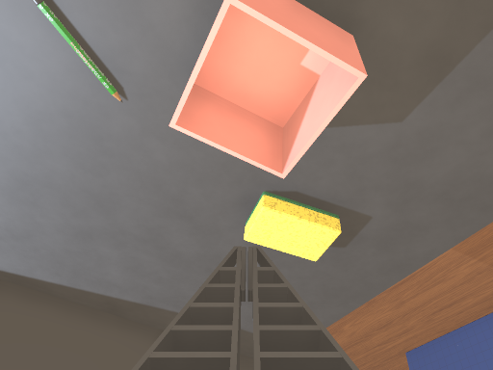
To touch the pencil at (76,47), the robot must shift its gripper seventeen centimetres left, four centimetres up and twenty-six centimetres forward.
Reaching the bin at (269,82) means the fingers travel two centimetres right, one centimetre up and twenty-six centimetres forward.
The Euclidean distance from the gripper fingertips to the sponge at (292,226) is thirty-three centimetres.
